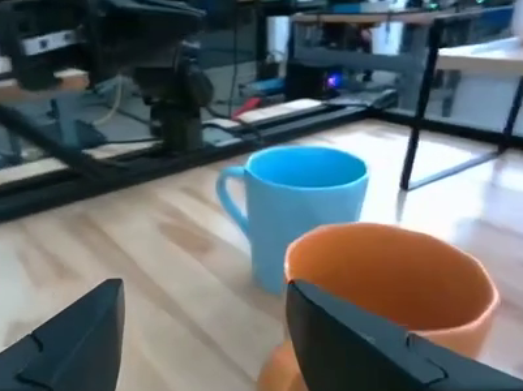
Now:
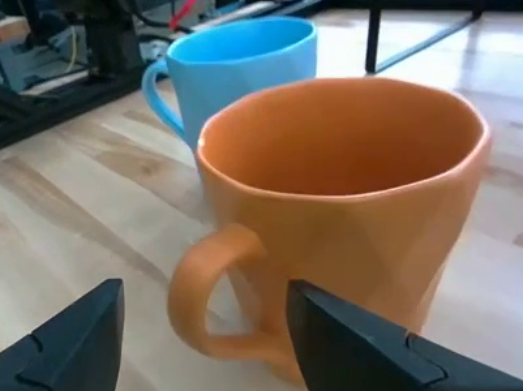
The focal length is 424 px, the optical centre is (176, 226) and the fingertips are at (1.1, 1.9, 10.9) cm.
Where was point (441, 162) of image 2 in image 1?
[462, 314]
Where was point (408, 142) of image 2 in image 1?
[438, 285]
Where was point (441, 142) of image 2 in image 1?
[462, 296]
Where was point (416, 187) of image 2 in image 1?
[442, 333]
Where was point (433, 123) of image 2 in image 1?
[457, 278]
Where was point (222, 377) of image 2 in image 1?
out of view
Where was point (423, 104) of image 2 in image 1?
[449, 262]
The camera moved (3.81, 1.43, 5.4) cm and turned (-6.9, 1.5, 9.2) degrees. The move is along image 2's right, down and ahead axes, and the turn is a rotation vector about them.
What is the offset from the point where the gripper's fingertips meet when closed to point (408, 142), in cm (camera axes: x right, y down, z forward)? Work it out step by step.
Match in image 1: (438, 285)
Lens distortion: small
Corrected for the turn = (438, 285) rotated by (6.9, -1.5, -9.2) degrees = (424, 192)
Parallax in y = 192 - 142 = 50 px
Pixels from centre = 192 - 226 = -34 px
Depth = (focal length * move down - pixels from centre * move ahead) / parallax = (424 * 1.43 - (-34) * 5.4) / 50 = (606.32 - (-183.6)) / 50 = 789.92 / 50 = 15.8 cm
Right of the camera = (x - centre x) * depth / focal length = (408 - 176) * 15.8 / 424 = 8.6 cm
Down from the camera = (y - centre y) * depth / focal length = (142 - 226) * 15.8 / 424 = -3.1 cm
From the fingertips = (right, down, depth) - fingertips = (8.6, -3.1, 15.8) - (1.1, 1.9, 10.9) = (7.5, -5.0, 4.9) cm
Between the fingers? no
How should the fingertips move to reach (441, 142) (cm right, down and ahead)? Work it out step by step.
Match in image 1: (462, 296)
Lens distortion: small
Corrected for the turn = (462, 296) rotated by (6.9, -1.5, -9.2) degrees = (448, 199)
Parallax in y = 199 - 142 = 57 px
Pixels from centre = 199 - 226 = -27 px
Depth = (focal length * move down - pixels from centre * move ahead) / parallax = (424 * 1.43 - (-27) * 5.4) / 57 = (606.32 - (-145.8)) / 57 = 752.12 / 57 = 13.2 cm
Right of the camera = (x - centre x) * depth / focal length = (441 - 176) * 13.2 / 424 = 8.2 cm
Down from the camera = (y - centre y) * depth / focal length = (142 - 226) * 13.2 / 424 = -2.6 cm
From the fingertips = (right, down, depth) - fingertips = (8.2, -2.6, 13.2) - (1.1, 1.9, 10.9) = (7.1, -4.5, 2.3) cm
Between the fingers? no
